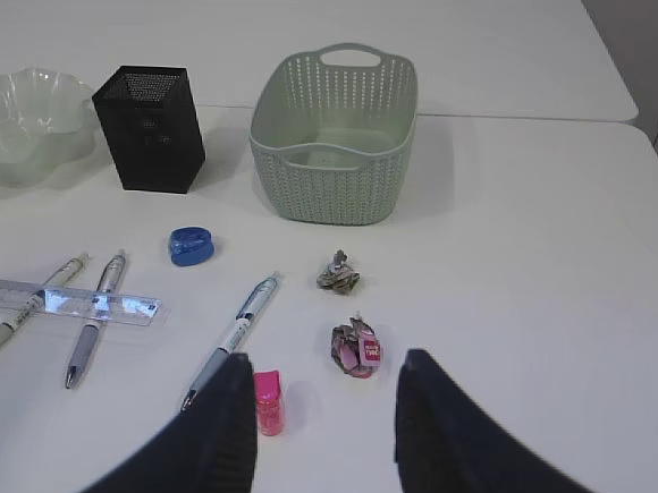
Moving sideways at a steady speed, the blue sharpener would exit the picture quickest by heading which way, right or left? Answer in JSON. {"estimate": "left"}
Which side of the blue sharpener do I put my fingers on to slide it farther from the gripper, left or right, in the camera view? Answer in JSON. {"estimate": "right"}
